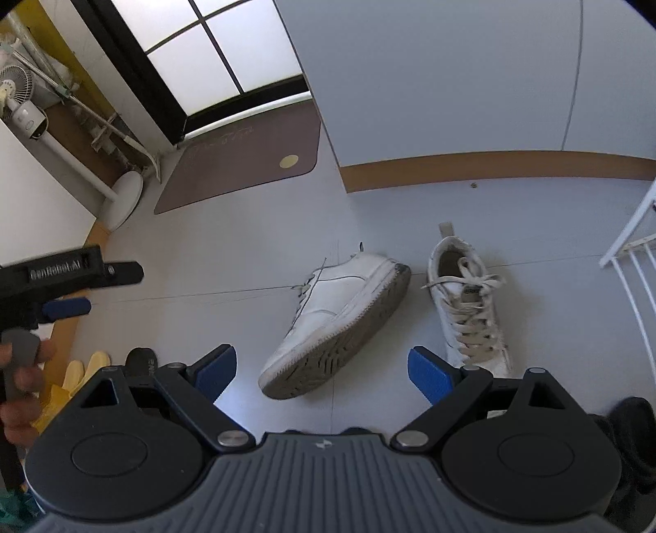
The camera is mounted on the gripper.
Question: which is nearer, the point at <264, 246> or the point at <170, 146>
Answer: The point at <264, 246>.

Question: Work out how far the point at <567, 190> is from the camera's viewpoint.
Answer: 0.495 m.

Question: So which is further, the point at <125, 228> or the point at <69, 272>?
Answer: The point at <125, 228>.

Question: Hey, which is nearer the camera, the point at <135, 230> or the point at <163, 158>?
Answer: The point at <135, 230>.

